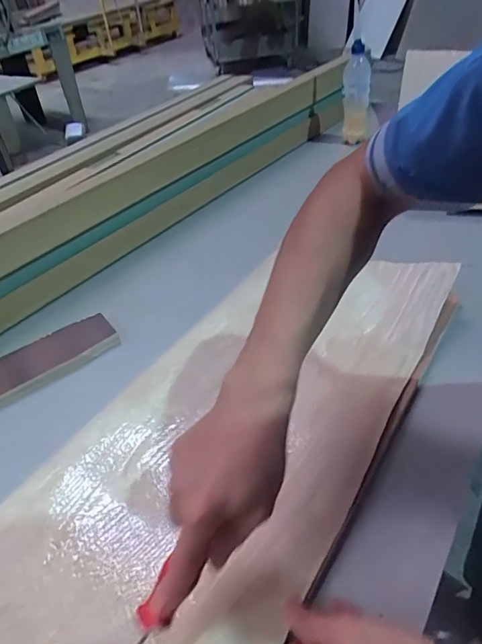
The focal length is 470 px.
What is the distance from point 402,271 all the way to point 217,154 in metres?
0.502

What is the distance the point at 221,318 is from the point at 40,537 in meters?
0.363

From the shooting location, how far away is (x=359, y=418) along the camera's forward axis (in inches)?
20.98

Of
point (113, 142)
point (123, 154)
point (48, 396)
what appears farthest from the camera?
point (113, 142)

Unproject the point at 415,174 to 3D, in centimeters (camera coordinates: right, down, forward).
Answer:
(13.3, -11.2, 35.6)

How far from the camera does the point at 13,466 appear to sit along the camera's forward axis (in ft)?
1.971

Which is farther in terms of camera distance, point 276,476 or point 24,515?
point 24,515

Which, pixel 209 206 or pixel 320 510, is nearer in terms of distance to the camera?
pixel 320 510

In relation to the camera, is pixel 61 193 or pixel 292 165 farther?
pixel 292 165

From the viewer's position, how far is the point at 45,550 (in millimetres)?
450

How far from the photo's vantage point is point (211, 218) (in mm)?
1027

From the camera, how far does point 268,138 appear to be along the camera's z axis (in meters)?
1.111

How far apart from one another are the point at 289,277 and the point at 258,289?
336 mm

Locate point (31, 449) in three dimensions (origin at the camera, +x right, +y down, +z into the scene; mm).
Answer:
(-277, 168, 616)

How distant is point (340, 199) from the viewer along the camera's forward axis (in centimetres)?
40.9

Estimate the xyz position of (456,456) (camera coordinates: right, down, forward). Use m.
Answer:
(0.241, 0.150, 0.522)

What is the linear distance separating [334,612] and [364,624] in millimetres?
31

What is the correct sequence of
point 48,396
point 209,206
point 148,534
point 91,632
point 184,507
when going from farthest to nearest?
point 209,206 > point 48,396 > point 148,534 > point 91,632 > point 184,507

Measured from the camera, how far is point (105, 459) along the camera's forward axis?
51.9 cm

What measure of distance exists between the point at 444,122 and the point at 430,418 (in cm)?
34.1

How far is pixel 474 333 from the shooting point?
0.661m

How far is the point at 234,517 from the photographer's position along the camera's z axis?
1.042ft

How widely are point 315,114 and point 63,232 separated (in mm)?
785
